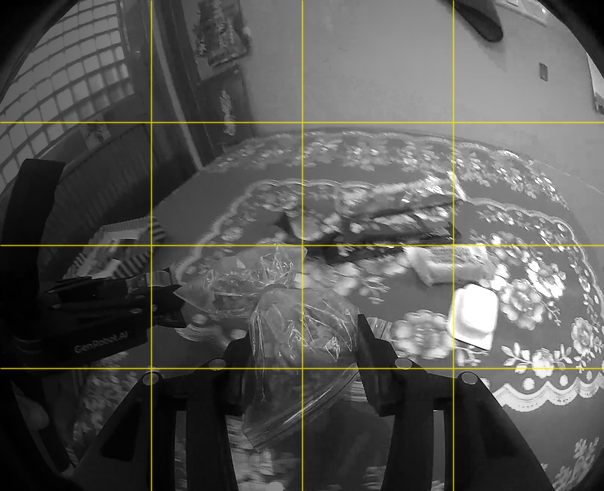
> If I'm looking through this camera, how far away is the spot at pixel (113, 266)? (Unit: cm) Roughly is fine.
29 cm
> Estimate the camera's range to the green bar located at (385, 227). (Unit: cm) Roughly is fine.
22 cm
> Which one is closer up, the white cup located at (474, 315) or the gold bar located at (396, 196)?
The white cup
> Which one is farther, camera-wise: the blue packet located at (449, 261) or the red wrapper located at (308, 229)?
The red wrapper
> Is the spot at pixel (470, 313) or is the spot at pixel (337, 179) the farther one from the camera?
The spot at pixel (337, 179)
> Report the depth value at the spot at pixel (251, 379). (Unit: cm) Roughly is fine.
8 cm
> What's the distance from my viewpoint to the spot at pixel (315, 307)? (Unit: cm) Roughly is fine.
11 cm
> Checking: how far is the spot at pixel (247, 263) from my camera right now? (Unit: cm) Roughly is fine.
13 cm
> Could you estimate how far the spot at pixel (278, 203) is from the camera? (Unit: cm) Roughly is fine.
32 cm
